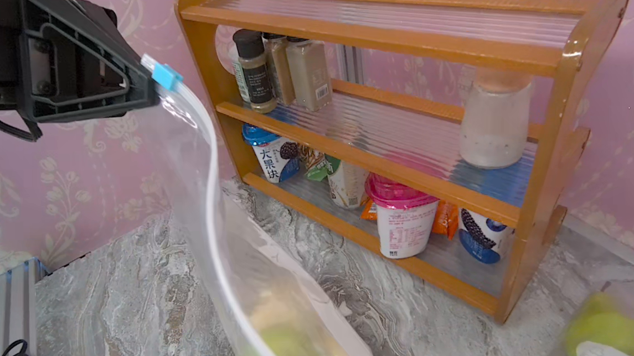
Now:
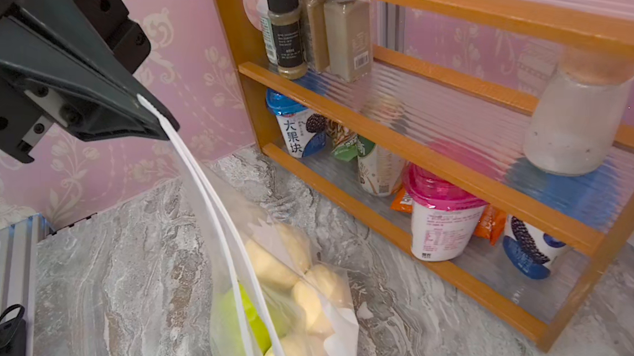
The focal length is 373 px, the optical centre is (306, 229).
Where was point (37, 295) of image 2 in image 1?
[38, 331]
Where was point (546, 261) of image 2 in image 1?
[493, 245]
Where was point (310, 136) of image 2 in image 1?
[285, 162]
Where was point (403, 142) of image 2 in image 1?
[362, 156]
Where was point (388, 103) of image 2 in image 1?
[349, 125]
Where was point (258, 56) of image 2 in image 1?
[232, 96]
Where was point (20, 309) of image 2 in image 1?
[23, 344]
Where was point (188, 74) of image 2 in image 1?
hidden
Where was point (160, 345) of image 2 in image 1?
out of view
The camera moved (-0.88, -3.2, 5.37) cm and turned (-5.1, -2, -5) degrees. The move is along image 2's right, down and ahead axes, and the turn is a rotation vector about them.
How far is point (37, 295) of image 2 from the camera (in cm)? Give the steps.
Match in image 1: (38, 331)
Lens distortion: small, but non-square pixels can throw off triangulation
Depth ~ 53.8 cm
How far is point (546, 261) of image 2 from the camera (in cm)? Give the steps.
Match in image 1: (493, 245)
Lens distortion: small
Corrected for the turn = (493, 245) rotated by (5.1, 2, 5) degrees = (509, 229)
Shift in x = 509 - 546 = -37 px
Pixels from centre = 509 - 306 = 203 px
Depth = (focal length * move right - pixels from centre * move ahead) / shift = (373 * (-0.88) - 203 * 5.37) / (-37) = (-328.24 - 1090.11) / (-37) = -1418.35 / (-37) = 38.3 cm
